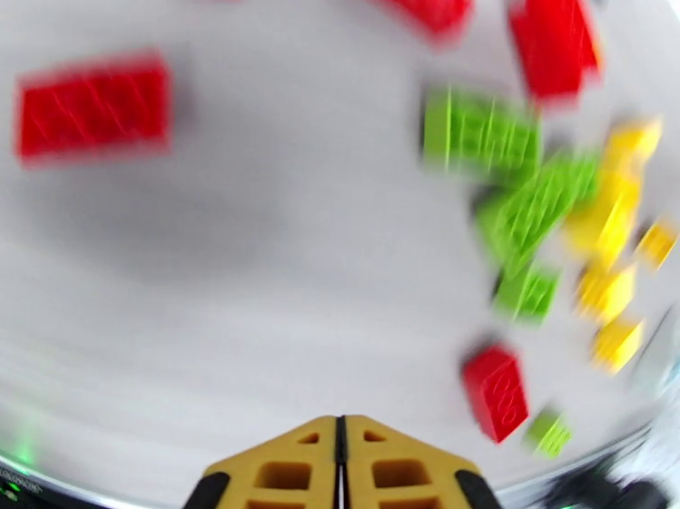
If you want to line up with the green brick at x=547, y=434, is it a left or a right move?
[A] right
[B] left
[A] right
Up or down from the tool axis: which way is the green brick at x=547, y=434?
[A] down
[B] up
[A] down
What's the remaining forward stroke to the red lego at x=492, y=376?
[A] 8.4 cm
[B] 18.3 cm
[A] 8.4 cm
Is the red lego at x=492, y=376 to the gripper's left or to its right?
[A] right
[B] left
[A] right
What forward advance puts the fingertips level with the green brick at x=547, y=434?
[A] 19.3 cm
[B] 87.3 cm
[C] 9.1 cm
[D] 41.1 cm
[C] 9.1 cm
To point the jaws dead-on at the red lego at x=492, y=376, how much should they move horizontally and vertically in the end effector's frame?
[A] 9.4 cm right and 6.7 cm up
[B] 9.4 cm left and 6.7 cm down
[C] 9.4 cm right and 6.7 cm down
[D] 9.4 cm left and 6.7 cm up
[C] 9.4 cm right and 6.7 cm down
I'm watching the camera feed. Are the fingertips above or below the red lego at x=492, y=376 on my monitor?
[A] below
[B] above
[A] below
